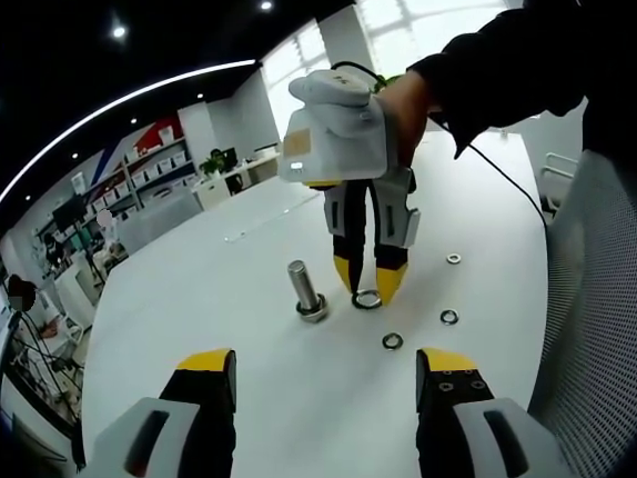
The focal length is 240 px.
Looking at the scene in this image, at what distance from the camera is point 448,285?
231mm

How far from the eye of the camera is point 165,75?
2.744 m

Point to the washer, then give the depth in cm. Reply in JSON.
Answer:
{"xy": [366, 301], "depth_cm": 24.1}

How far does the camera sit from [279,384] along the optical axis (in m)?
0.180

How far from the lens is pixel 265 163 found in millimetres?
3439

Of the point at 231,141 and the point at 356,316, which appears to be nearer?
the point at 356,316

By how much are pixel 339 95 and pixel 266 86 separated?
4901 mm

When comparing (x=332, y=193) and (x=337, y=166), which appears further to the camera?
(x=332, y=193)

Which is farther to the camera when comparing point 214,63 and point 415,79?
point 214,63

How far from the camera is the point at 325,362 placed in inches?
7.53

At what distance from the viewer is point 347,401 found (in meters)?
0.151

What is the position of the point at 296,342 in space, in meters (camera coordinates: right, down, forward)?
(-0.022, 0.105, 0.221)

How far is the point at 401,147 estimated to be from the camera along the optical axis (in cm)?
16.0

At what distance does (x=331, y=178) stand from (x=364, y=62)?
3.124m

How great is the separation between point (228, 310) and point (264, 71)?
4932mm

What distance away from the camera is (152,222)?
36.23 inches

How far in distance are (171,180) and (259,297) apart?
5.302m

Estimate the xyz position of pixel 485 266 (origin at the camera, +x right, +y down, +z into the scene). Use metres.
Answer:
(0.205, 0.031, 0.235)
